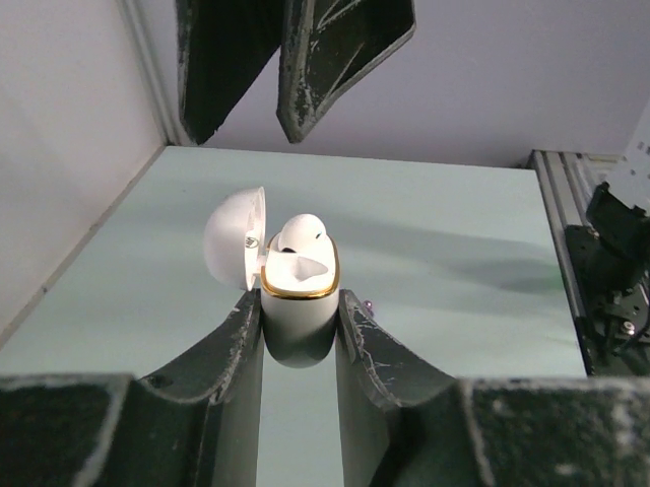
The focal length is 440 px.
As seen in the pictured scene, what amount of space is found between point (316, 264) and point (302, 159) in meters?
0.717

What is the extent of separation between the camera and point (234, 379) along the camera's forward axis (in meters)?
0.076

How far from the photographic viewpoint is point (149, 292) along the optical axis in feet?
1.976

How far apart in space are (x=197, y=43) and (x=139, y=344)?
0.478 meters

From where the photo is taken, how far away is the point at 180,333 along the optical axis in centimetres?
55.1

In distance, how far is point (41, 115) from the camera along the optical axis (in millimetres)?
600

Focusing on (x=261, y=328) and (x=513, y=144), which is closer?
(x=261, y=328)

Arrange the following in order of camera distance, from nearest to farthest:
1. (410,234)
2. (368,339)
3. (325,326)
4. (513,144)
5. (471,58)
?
(368,339), (325,326), (410,234), (471,58), (513,144)

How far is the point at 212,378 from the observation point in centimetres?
7.7

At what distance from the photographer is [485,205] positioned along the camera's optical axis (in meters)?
0.708

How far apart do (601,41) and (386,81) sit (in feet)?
1.071

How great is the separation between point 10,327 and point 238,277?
0.623 meters

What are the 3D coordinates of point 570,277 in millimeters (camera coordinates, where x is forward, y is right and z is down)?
(593, 327, 45)

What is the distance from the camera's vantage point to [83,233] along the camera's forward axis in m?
0.709

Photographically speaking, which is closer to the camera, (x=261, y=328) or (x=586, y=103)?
(x=261, y=328)

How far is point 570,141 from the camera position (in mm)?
787

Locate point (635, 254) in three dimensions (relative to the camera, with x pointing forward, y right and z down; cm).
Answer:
(49.9, 34.8, 1.2)

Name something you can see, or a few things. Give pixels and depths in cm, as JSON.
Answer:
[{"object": "white charging case", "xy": [300, 299], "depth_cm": 11.5}]
